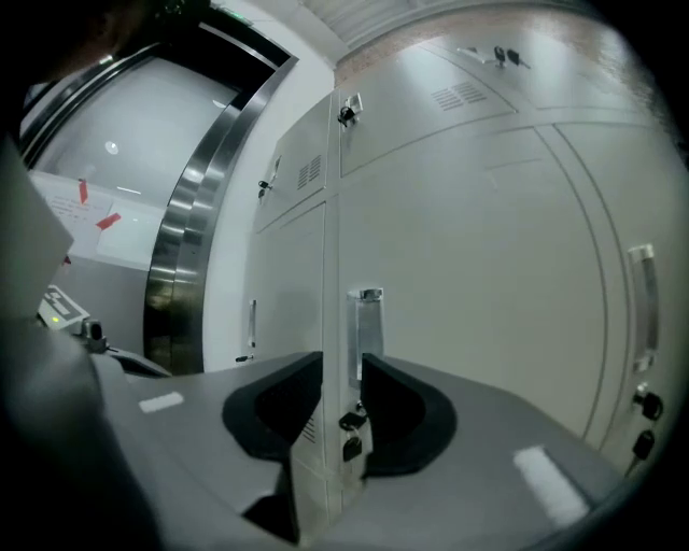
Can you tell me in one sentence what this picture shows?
A wide-angle view past a dark gripper shows light grey metal cabinets with keys in their locks, beside a shiny metal-framed doorway or panel on the left.

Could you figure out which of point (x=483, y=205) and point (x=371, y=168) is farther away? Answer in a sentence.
Point (x=371, y=168) lies farther out.

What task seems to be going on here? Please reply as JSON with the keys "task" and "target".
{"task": "apparently reaching for a cabinet, perhaps to open it", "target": "cabinet door handle or key"}

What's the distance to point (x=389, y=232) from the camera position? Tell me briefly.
Somewhere near 0.168 m.

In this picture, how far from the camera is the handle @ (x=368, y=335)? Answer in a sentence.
The depth is 0.163 m.

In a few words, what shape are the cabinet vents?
Narrow parallel slits

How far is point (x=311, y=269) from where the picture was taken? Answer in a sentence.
Point (x=311, y=269) sits about 0.236 m away.

